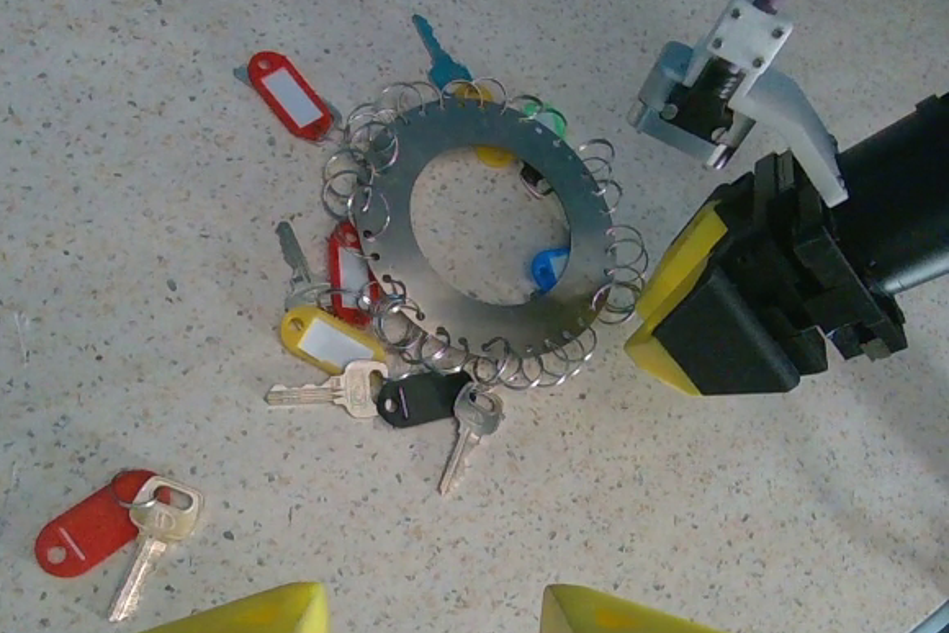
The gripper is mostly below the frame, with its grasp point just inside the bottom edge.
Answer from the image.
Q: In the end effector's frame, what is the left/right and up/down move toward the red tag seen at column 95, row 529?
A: left 12.3 centimetres; down 7.9 centimetres
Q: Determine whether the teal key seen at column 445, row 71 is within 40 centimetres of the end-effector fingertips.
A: yes
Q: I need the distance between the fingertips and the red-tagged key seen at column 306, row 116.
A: 26.9 centimetres
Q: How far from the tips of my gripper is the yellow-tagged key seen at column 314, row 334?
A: 19.5 centimetres
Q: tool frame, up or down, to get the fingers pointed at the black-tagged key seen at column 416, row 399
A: down
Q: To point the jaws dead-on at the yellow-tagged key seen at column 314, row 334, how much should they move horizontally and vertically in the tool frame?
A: left 5.2 centimetres; down 3.3 centimetres
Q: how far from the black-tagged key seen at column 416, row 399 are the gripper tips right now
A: 19.1 centimetres
